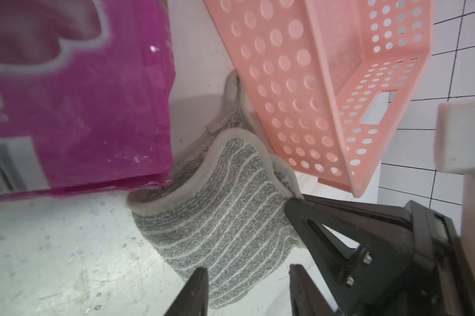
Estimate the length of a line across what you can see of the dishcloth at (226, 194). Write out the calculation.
True size ≈ 10.2 cm
Opposite edges: (158, 253), (274, 154)
Size in the image = √((274 - 158)² + (253 - 154)²) = 153 px
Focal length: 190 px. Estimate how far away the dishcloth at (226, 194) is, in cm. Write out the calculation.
Distance from the camera = focal length × true size / size in the image = 190 × 10.2 / 153 = 12.7 cm
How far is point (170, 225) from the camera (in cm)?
11.5
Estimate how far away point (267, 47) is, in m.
0.125
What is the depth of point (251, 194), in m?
0.140
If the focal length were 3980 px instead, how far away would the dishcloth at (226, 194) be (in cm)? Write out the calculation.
Distance from the camera = focal length × true size / size in the image = 3980 × 10.2 / 153 = 265.3 cm
